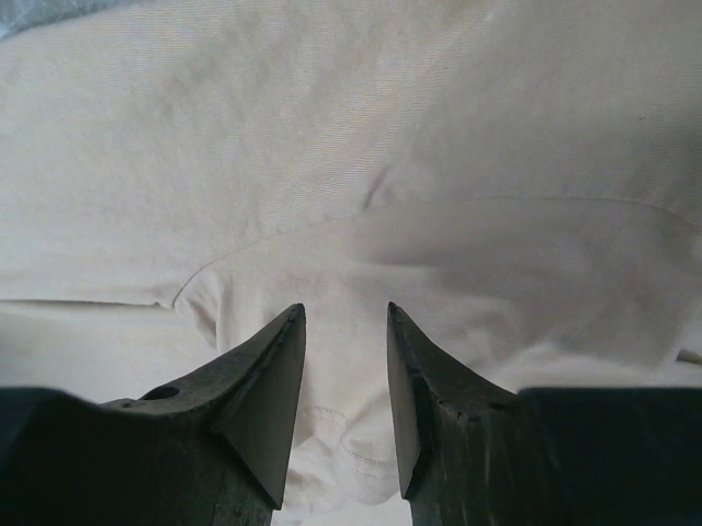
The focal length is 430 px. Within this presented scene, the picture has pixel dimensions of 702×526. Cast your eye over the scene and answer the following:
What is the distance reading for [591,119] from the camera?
0.399ft

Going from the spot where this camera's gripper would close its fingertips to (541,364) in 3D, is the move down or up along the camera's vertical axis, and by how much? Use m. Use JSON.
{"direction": "down", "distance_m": 0.022}

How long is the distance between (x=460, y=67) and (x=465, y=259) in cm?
6.6

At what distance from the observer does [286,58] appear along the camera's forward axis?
14.3 centimetres

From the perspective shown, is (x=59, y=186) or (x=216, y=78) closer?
(x=216, y=78)

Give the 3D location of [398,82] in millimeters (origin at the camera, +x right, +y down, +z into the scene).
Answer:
(12, -56, 135)

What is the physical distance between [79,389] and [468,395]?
1.123ft

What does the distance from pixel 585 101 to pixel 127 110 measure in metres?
0.168

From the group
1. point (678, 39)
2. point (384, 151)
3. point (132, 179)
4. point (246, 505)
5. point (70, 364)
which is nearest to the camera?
point (246, 505)

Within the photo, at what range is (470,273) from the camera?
16.2 centimetres

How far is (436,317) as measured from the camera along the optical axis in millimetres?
176

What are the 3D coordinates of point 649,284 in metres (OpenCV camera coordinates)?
(0.096, 0.008, 0.141)

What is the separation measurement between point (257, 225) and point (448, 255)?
8.0 cm

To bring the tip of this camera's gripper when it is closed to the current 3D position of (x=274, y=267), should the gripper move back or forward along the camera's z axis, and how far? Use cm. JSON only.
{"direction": "forward", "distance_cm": 4.2}

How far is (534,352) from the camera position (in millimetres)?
167

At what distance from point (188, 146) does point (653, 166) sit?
0.163 meters

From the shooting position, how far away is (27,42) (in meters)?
0.175

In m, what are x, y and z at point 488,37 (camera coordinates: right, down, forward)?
(0.036, -0.063, 0.121)

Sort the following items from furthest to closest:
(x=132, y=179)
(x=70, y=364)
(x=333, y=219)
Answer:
(x=70, y=364) > (x=132, y=179) > (x=333, y=219)

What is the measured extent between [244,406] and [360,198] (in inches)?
3.88

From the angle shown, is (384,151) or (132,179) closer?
(384,151)

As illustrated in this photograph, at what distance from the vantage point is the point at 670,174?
12.2cm

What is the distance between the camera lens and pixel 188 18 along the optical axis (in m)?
0.147

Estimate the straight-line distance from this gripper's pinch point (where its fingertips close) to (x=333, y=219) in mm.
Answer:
39

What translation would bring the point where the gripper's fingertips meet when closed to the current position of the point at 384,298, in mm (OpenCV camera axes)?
(15, -3, 30)

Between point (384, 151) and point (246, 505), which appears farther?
point (384, 151)

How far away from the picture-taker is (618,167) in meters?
0.125
